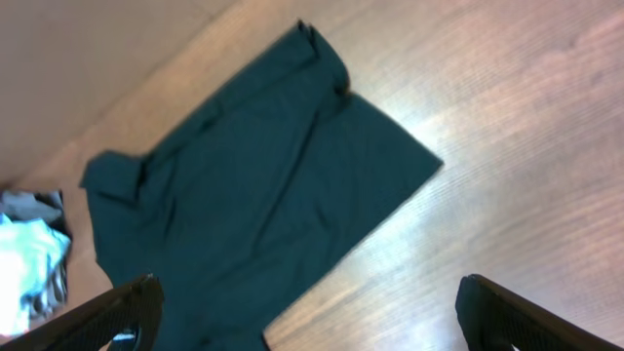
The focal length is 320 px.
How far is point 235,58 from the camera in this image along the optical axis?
1.879 feet

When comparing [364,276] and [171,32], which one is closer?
[364,276]

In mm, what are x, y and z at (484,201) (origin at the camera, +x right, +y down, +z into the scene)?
(230, 36, 413)

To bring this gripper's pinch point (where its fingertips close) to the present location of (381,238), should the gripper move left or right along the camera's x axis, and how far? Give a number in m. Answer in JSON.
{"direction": "right", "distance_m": 0.105}

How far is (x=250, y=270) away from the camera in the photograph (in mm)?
529

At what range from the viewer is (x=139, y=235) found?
2.036ft

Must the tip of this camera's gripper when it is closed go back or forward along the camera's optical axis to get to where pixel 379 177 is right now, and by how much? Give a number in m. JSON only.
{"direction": "forward", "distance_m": 0.368}

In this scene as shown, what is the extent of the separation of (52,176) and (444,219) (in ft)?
2.788

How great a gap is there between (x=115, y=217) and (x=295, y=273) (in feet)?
1.310

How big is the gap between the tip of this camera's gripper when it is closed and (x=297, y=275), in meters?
0.423

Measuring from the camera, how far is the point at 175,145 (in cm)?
59.9

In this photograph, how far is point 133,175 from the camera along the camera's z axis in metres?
0.623

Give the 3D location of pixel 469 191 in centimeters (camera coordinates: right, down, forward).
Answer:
(21.4, 2.3, 42.0)

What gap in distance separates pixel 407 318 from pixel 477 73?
35.0 cm

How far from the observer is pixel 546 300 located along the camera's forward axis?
1.252ft

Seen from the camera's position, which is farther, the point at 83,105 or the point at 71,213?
the point at 71,213

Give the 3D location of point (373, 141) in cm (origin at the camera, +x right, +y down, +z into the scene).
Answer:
(9.6, -4.8, 47.0)

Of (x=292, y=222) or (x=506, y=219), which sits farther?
(x=292, y=222)

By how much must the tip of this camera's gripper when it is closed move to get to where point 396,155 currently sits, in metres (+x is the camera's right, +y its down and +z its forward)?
(0.126, -0.062, 0.362)

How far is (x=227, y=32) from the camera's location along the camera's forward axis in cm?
58.3

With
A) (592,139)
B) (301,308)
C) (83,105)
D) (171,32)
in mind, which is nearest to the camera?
(592,139)

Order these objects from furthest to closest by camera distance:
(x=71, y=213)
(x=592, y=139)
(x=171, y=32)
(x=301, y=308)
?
(x=71, y=213)
(x=171, y=32)
(x=301, y=308)
(x=592, y=139)

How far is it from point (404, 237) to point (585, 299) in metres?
0.214

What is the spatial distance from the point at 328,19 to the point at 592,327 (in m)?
0.542

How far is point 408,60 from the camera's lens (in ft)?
1.512

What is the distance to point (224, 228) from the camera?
0.552 m

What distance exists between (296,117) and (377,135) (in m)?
0.135
